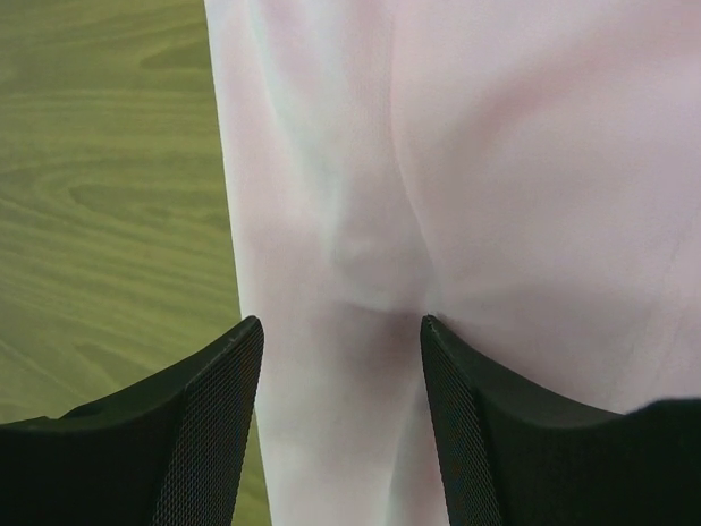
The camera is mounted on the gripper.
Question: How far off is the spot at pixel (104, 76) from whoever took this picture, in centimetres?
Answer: 23.1 centimetres

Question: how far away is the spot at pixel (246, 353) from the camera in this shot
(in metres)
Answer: 0.128 metres

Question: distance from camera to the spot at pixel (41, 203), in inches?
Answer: 10.8 inches

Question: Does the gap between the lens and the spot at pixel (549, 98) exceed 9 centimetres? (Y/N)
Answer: Y

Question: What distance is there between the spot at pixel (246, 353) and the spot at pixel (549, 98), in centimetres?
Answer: 11.5 centimetres

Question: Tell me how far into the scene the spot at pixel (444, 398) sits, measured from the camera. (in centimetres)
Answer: 11.0 centimetres

